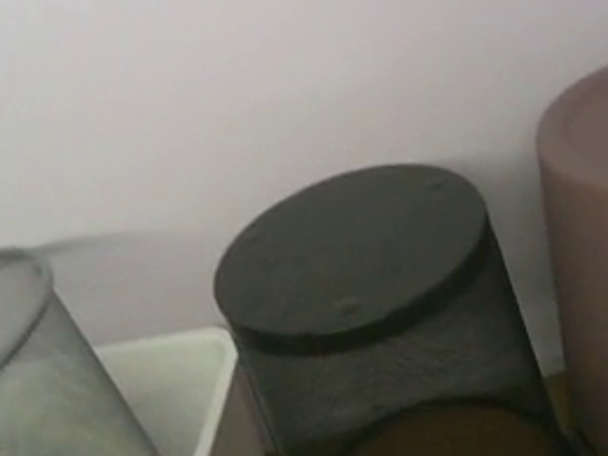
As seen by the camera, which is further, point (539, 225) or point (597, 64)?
point (539, 225)

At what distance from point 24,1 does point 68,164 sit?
5.03 inches

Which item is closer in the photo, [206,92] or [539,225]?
[206,92]

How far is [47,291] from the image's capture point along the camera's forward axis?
58.7 cm

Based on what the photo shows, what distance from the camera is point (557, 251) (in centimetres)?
60.5

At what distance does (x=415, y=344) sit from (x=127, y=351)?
31.1cm

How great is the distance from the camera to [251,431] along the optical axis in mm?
740

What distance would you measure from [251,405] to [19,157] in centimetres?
27.6

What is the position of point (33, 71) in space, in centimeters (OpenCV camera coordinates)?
(-19.9, -11.4, 70.1)

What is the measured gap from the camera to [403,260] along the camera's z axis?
560mm

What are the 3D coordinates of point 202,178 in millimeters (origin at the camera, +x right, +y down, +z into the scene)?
(-81, -38, 747)

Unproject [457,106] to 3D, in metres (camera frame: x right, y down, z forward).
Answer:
(0.120, -0.094, 0.720)

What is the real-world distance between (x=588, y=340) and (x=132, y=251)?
380mm

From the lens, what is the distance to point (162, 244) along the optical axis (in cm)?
77.6

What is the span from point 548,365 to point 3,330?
485 millimetres

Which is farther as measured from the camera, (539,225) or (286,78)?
(539,225)

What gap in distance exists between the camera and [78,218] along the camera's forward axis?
762mm

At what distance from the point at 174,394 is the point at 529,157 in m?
0.357

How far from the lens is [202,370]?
30.11 inches

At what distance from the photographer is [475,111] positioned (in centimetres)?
72.2

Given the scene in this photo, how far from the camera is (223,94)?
712 millimetres
